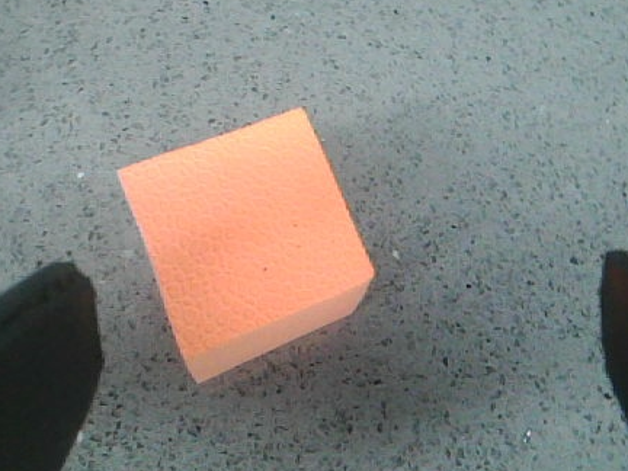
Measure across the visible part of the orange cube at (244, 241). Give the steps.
Actual size ≈ 5.8 cm
Edges: (155, 277), (343, 202)
Apparent size = √((343 − 155)² + (277 − 202)²) = 202 px
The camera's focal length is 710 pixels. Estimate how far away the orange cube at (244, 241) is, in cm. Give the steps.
Distance = focal length × actual size ÷ apparent size = 710 × 5.8 ÷ 202 = 20.4 cm
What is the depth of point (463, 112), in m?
0.303
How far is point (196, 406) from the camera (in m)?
0.244
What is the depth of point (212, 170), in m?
0.213
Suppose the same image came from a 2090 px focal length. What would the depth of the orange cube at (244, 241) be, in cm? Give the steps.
Distance = focal length × actual size ÷ apparent size = 2090 × 5.8 ÷ 202 = 60.0 cm
